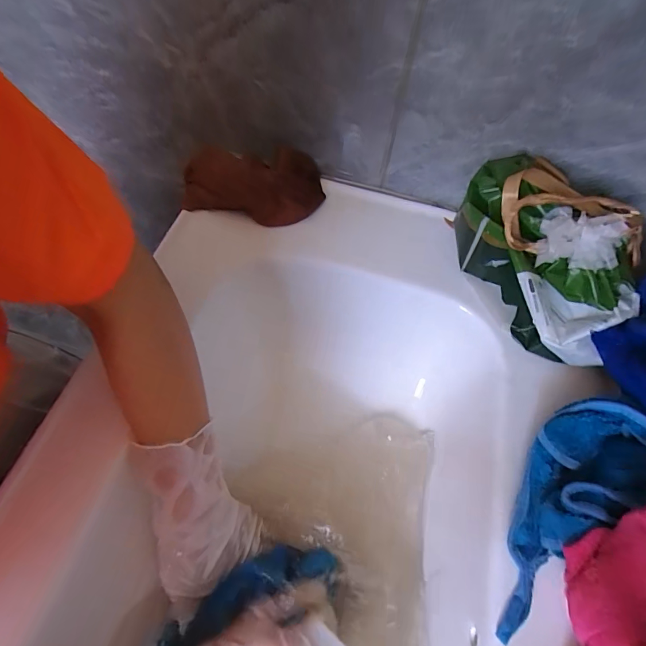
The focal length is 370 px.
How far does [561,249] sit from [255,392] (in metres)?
0.347

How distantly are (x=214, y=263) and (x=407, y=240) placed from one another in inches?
8.71

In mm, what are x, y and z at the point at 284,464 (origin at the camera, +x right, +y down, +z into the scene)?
(-44, 162, 438)

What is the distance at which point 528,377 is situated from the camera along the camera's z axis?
1.186 ft

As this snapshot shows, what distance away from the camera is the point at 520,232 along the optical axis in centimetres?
32.7

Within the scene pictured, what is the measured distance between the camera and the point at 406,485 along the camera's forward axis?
0.416 m

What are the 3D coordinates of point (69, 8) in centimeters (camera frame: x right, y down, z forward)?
(-24.8, -30.8, 35.5)

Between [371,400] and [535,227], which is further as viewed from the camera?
[371,400]

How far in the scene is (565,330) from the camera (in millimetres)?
311

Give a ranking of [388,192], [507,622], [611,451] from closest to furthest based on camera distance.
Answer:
[507,622] < [611,451] < [388,192]

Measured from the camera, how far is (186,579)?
0.332 metres

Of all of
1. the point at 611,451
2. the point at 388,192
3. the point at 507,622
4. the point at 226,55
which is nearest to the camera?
the point at 507,622

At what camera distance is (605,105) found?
0.961 ft

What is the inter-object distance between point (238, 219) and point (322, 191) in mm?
103

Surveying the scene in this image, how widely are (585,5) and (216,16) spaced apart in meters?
0.293

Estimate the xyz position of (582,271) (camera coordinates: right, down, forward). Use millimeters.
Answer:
(211, -42, 294)

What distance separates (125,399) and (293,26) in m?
0.332

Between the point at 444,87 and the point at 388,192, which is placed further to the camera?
the point at 388,192

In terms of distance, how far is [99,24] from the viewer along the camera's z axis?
0.360 m

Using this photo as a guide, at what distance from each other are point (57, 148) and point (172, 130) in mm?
299

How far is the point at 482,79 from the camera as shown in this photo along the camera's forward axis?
0.307m

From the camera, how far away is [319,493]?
1.405ft

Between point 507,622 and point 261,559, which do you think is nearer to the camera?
point 507,622
